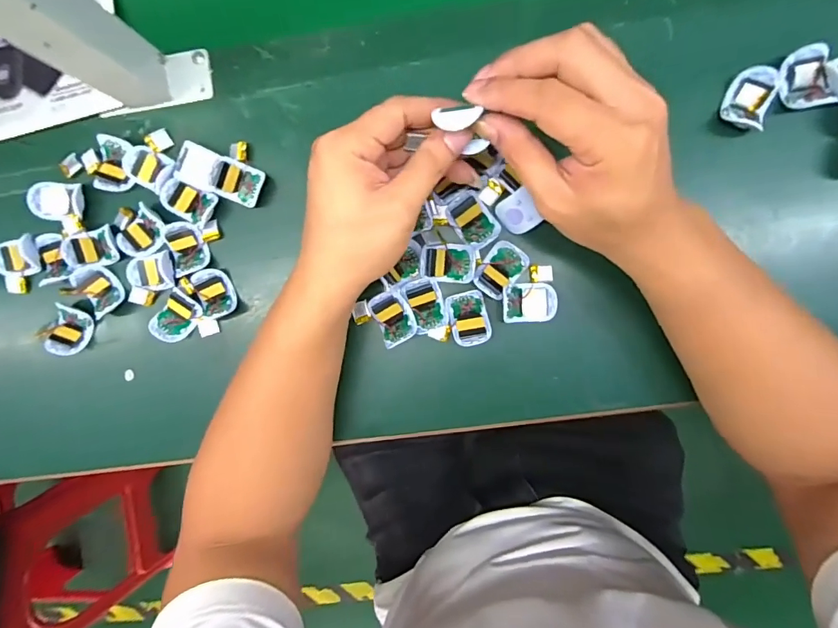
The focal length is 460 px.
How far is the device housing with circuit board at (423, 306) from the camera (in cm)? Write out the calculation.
Endpoints: (416, 279), (433, 330)
True size ≈ 4.3 cm
Apparent size = √((433 - 416)² + (330 - 279)²) = 54 px
Distance from the camera = focal length · true size / apparent size = 460 · 4.3 / 54 = 36.6 cm
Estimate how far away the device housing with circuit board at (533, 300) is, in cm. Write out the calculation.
Endpoints: (502, 302), (557, 302)
True size ≈ 4.3 cm
Apparent size = 557 - 502 = 55 px
Distance from the camera = focal length · true size / apparent size = 460 · 4.3 / 55 = 36.0 cm
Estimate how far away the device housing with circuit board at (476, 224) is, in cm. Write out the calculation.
Endpoints: (454, 199), (490, 242)
True size ≈ 4.4 cm
Apparent size = √((490 - 454)² + (242 - 199)²) = 56 px
Distance from the camera = focal length · true size / apparent size = 460 · 4.4 / 56 = 36.1 cm
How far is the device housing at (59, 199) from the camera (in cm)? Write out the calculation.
Endpoints: (26, 201), (84, 201)
True size ≈ 4.8 cm
Apparent size = 84 - 26 = 58 px
Distance from the camera = focal length · true size / apparent size = 460 · 4.8 / 58 = 38.1 cm
